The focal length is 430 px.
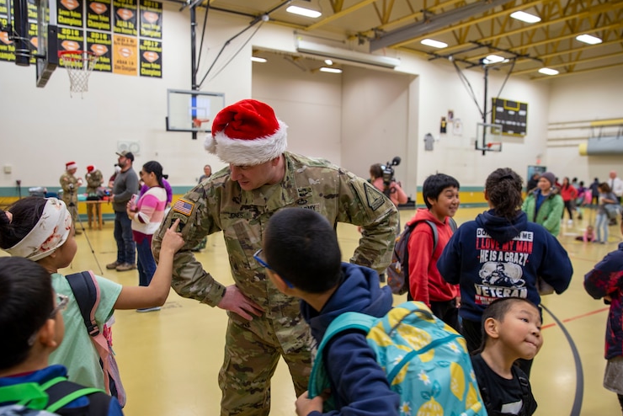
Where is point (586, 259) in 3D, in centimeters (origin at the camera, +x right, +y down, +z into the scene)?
(499, 94, 798)

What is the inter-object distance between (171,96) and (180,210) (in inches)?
416

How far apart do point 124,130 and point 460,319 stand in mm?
10959

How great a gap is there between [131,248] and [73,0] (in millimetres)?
7603

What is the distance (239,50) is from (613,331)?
12333 mm

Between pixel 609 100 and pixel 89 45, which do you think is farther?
pixel 609 100

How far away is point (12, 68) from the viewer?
1010cm

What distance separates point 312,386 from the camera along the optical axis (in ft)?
3.40

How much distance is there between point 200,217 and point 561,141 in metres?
22.3

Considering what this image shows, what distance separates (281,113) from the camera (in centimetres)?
1842

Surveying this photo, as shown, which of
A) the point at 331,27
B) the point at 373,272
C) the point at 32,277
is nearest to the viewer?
the point at 32,277

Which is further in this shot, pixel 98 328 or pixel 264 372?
pixel 264 372

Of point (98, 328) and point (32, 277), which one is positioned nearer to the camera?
point (32, 277)

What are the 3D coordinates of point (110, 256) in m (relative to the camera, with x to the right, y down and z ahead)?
(-3.49, 0.84, 7.47)

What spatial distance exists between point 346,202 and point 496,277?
0.88m

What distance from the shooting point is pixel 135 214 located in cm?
465

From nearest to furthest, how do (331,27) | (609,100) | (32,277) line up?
(32,277) → (331,27) → (609,100)

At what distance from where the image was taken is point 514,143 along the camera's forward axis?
769 inches

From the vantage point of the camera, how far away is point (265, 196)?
186 cm

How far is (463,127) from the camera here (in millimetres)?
17760

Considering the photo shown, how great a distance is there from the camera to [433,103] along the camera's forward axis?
55.4 feet

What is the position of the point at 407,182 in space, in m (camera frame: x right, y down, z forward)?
(3.70, -0.99, 16.98)

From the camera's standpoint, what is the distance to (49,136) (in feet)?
34.8
